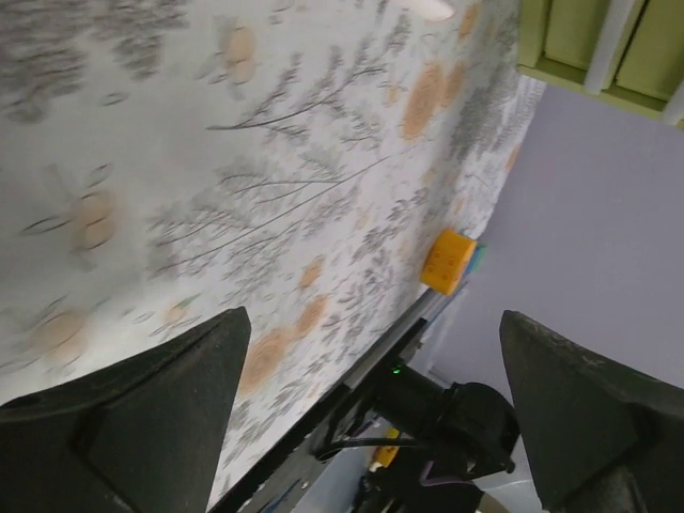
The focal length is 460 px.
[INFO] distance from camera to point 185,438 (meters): 0.104
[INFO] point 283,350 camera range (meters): 0.266
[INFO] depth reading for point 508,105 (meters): 0.441
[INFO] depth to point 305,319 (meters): 0.271
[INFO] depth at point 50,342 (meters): 0.132
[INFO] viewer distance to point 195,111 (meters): 0.135
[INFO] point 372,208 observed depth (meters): 0.279
